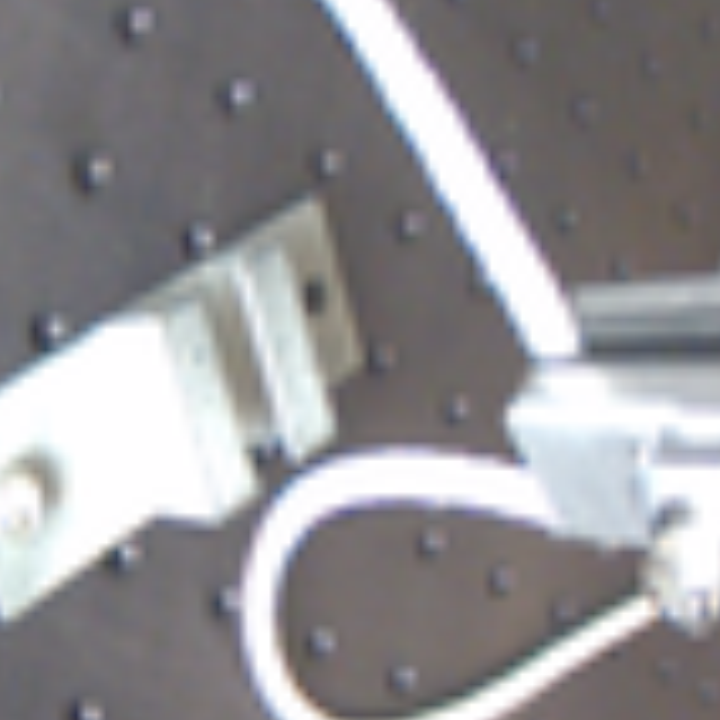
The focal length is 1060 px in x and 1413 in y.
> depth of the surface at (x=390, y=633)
238mm
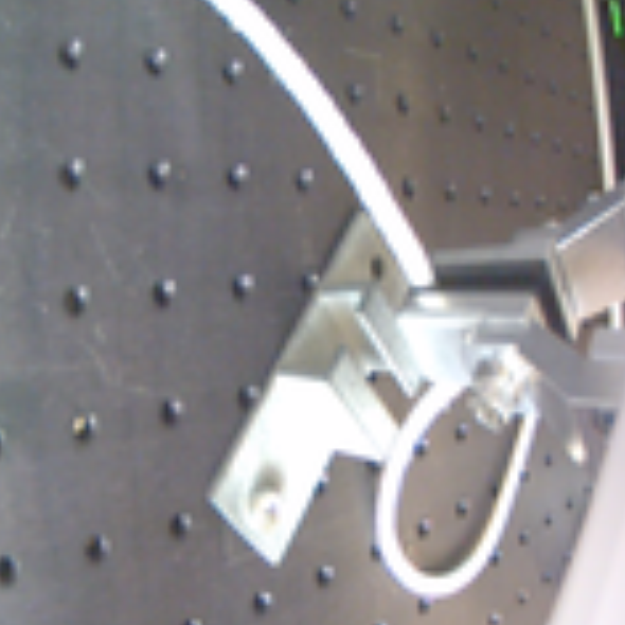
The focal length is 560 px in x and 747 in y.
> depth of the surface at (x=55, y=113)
130mm
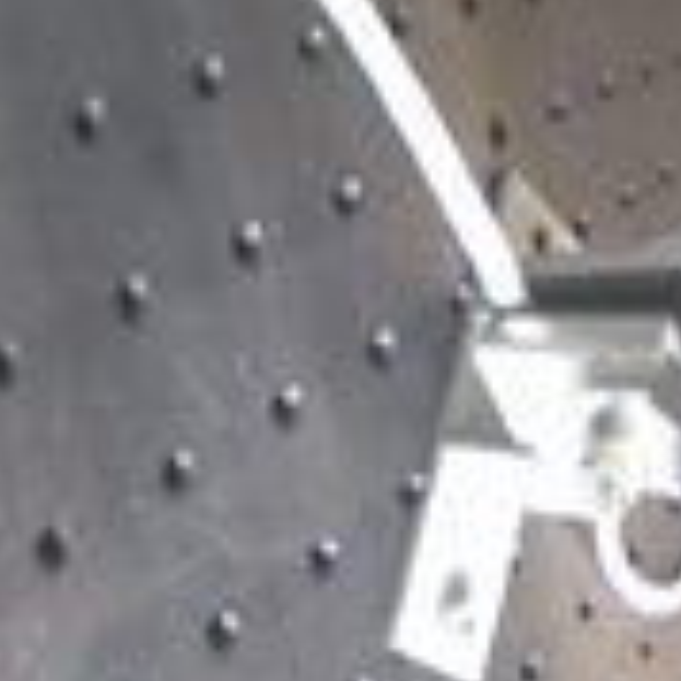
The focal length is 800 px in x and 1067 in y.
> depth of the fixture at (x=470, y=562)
177mm
